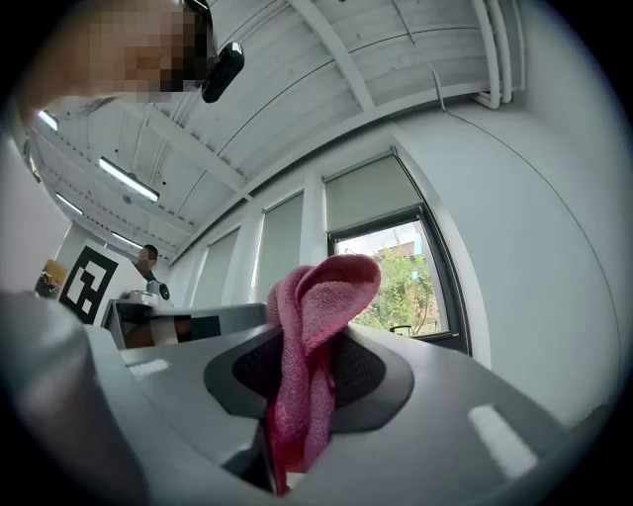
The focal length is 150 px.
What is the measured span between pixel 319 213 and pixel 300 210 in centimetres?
42.3

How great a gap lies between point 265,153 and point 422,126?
1596 millimetres

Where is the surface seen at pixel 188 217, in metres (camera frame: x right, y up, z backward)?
(-2.588, 0.636, -2.450)

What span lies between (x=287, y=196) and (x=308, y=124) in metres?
0.81

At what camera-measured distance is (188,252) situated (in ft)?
10.59

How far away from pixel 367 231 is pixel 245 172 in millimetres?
1700

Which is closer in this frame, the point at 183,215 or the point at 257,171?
the point at 257,171

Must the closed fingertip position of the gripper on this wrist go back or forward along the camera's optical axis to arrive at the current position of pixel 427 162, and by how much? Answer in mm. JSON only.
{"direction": "forward", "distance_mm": 595}

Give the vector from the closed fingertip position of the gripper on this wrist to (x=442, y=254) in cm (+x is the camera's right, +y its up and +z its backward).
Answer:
(72.1, 2.4, -59.3)

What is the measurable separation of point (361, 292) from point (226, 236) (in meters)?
2.81

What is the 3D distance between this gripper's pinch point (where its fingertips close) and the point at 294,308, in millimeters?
22

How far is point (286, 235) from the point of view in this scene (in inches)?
58.43

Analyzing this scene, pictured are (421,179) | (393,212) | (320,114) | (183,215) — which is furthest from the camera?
(183,215)

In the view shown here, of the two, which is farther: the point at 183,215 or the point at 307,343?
the point at 183,215

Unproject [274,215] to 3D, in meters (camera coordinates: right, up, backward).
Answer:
(-0.513, 0.410, -1.769)

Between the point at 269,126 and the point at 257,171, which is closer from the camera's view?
the point at 269,126

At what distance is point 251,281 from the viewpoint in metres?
1.48

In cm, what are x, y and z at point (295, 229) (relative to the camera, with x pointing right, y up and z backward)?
(-20.7, 19.2, -144.3)

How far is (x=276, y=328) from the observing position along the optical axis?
0.275 ft

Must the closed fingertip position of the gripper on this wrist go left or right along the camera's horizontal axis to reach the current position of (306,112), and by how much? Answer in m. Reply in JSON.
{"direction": "left", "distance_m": 0.091}

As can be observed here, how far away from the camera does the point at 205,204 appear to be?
7.102 ft

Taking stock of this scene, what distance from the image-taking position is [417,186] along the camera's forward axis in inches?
35.23

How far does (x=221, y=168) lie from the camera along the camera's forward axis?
1.52 meters

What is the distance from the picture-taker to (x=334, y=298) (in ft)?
0.28

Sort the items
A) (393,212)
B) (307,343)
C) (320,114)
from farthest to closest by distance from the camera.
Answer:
(320,114) > (393,212) > (307,343)

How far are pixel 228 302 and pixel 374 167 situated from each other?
182.6 cm

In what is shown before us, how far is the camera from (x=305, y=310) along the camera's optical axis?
87mm
